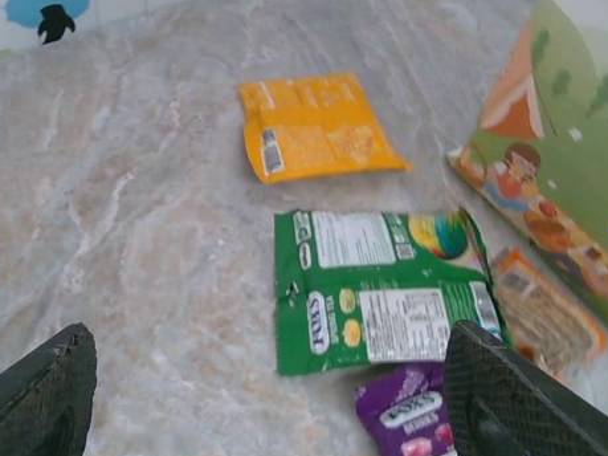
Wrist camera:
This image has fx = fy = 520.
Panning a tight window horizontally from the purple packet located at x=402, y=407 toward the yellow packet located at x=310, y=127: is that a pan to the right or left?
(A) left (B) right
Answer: A
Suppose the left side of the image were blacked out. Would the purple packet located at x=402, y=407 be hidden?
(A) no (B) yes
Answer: A
